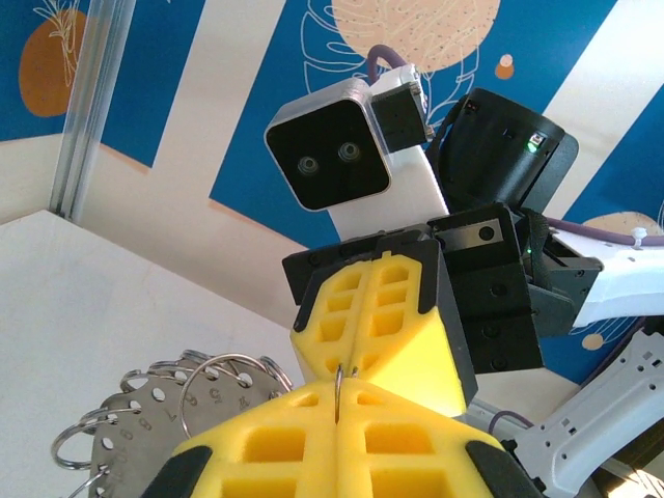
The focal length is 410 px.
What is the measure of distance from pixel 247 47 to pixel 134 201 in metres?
0.340

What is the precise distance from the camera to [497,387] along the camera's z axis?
78.8 centimetres

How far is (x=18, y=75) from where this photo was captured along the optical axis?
21.07 inches

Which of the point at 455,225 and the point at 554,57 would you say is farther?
the point at 554,57

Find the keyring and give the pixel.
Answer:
(130, 441)

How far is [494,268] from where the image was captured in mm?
165

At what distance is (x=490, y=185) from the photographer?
21.9 cm

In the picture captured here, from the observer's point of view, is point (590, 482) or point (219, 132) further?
point (590, 482)

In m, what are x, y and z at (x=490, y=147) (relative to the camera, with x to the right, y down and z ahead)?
(0.084, -0.053, 0.215)

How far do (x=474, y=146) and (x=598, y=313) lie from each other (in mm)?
166

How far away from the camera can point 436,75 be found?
2.005ft

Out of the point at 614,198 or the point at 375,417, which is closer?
the point at 375,417

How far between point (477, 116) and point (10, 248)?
25.44 inches

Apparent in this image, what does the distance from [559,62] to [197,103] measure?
1.828ft

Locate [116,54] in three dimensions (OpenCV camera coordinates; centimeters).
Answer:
(-34.4, -30.9, 64.3)

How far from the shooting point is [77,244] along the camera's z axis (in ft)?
2.133

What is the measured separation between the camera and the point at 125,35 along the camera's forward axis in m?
0.635

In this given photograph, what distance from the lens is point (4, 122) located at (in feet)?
1.800
